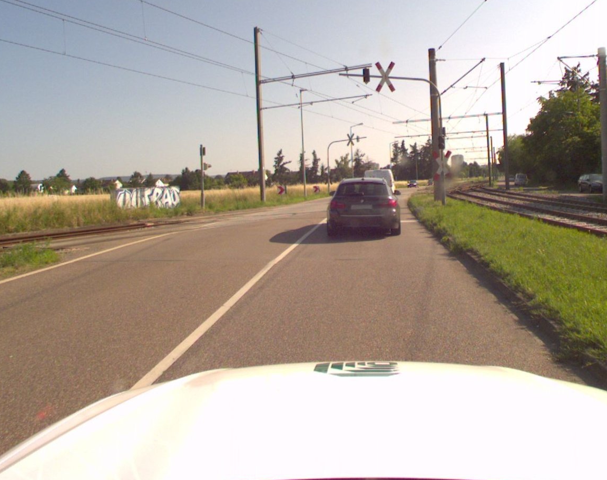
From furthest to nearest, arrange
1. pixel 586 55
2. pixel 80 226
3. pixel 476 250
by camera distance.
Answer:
pixel 586 55 → pixel 80 226 → pixel 476 250

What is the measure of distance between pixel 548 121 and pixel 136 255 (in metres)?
52.9

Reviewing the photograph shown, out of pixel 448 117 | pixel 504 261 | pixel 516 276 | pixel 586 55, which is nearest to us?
pixel 516 276

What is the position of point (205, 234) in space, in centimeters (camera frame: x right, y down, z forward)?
(-255, -20, 1392)

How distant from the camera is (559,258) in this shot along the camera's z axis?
22.2 ft

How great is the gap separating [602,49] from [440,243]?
1812 centimetres

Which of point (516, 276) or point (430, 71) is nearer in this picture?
point (516, 276)

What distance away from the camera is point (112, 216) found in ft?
67.7

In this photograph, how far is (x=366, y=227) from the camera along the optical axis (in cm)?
1183

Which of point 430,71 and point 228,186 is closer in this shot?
point 430,71

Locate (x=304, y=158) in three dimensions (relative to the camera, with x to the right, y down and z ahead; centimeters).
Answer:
(19, -650, 4070)

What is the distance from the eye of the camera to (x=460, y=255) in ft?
30.4

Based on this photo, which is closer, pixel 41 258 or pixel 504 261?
pixel 504 261

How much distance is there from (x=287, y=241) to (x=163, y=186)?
15608 millimetres

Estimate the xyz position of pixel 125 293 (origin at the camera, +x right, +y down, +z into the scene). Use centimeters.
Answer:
(-234, 66, 720)

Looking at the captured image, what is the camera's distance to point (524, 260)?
706 cm

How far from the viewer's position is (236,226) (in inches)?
627

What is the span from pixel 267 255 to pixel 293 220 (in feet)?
26.0

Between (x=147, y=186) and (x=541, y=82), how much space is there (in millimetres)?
19531

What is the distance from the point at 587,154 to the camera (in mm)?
48559

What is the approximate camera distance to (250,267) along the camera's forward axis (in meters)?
8.79

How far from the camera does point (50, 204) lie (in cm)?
1943

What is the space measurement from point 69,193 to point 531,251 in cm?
1791
